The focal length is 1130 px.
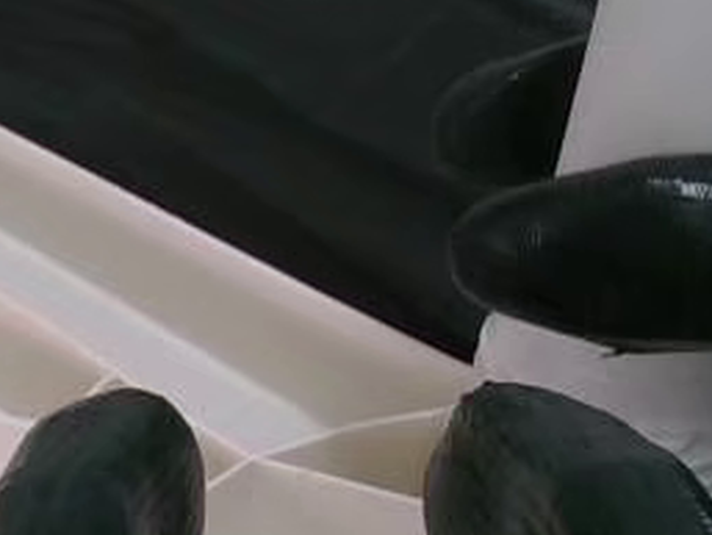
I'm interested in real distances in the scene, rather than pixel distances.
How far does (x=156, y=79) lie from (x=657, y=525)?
35.1cm

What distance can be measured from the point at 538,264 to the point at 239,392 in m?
0.094

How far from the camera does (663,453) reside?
0.266ft

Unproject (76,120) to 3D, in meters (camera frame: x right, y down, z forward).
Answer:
(-0.088, -0.046, 0.355)

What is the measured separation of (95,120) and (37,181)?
93 mm

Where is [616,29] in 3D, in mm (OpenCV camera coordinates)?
(37, -34, 173)

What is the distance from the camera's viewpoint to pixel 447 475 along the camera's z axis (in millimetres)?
96

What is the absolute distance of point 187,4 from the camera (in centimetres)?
45.9

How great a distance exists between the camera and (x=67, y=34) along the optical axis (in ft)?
1.414

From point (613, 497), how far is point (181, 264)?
7.12 inches

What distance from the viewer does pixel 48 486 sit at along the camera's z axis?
0.241 feet

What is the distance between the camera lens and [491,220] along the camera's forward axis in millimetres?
162

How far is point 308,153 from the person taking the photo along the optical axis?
1.146ft

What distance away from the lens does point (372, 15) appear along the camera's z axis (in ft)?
1.474

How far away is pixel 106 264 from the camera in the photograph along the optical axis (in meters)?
0.258

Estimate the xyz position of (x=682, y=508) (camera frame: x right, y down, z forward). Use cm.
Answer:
(2.0, 1.5, 7.2)
